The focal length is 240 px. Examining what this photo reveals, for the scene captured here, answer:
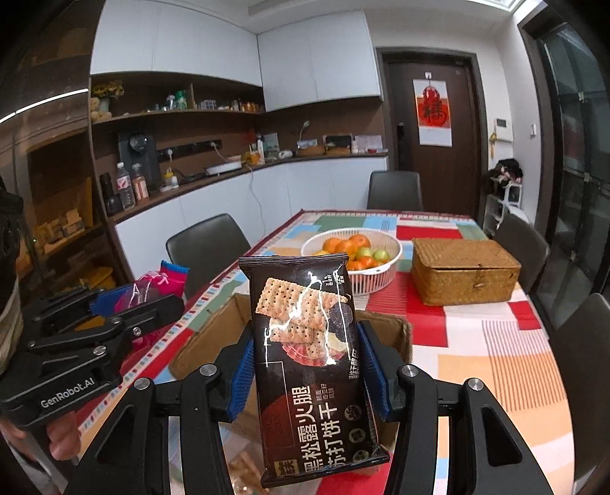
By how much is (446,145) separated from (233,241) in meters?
2.102

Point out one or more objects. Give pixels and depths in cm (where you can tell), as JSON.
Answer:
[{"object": "patchwork-clothed desk", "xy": [507, 342]}, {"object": "wicker box", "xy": [463, 272], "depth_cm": 40.4}, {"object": "dark cracker packet", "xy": [309, 354], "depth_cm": 9.8}]

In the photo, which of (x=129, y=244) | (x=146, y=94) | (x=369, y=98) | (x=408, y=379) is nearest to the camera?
(x=408, y=379)

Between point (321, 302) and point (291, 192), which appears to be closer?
point (321, 302)

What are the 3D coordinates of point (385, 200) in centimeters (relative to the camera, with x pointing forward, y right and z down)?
(154.0, 53.8, -43.4)

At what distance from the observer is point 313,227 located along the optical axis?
978 millimetres

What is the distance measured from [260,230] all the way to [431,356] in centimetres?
154.9

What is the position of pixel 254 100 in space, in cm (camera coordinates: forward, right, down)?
(190.9, -54.7, -163.0)

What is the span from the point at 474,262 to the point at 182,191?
49.05 inches

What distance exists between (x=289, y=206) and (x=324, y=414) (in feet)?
6.987

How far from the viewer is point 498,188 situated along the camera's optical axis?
1480 millimetres

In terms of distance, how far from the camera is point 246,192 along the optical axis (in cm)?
154.2

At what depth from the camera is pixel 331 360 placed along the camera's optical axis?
9.7 centimetres

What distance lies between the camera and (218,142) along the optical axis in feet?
5.638

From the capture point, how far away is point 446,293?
1.419 ft

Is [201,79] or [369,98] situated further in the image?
[369,98]

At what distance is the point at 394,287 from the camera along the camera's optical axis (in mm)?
539

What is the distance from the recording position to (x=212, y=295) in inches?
22.95
